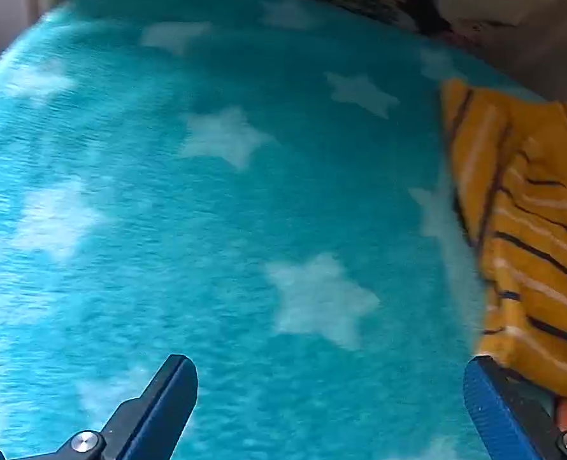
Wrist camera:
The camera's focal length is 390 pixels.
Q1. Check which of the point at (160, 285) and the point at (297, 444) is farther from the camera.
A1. the point at (160, 285)

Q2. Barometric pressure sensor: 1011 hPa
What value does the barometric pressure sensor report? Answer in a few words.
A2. 1011 hPa

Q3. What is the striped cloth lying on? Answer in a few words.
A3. A blue blanket with stars

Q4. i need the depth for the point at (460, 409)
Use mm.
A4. 179 millimetres

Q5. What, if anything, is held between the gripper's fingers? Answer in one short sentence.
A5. The gripper isn't holding anything between its fingers.

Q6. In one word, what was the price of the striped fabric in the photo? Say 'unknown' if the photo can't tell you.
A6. Unknown

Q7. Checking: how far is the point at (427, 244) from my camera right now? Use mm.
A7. 226 millimetres

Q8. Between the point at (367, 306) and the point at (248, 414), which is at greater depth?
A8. the point at (367, 306)

